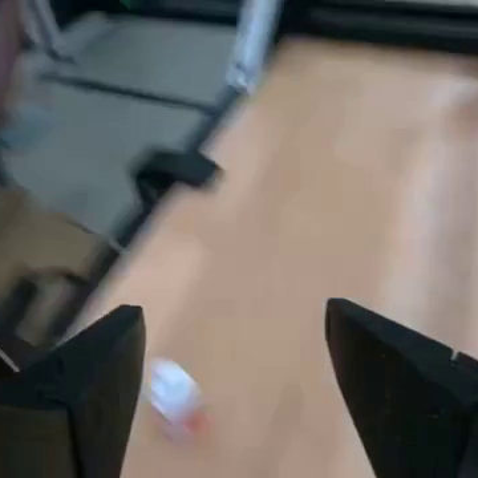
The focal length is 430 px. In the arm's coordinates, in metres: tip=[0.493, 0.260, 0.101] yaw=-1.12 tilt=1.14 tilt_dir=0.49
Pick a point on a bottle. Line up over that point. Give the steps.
Bottle: at (173, 397)
Where the gripper would land: (242, 453)
Error right in the image: about -0.025 m
Error up in the image: about 0.008 m
Image right, in the arm's axes = (cos(yaw), sin(yaw)) = (cos(-1.12), sin(-1.12)) = (0.436, -0.900)
Image up, in the arm's axes = (-sin(yaw), cos(yaw)) = (0.900, 0.436)
Move = error right * image right + error up * image up = -0.025 * (0.436, -0.900) + 0.008 * (0.900, 0.436) = (-0.004, 0.026) m
Goal = tip + move = (0.493, 0.260) + (-0.004, 0.026) = (0.489, 0.286) m
Distance to move = sqrt((-0.004)^2 + 0.026^2) = 0.026 m
Lined up already (within 0.02 m)? 0.026 >= 0.02, so no
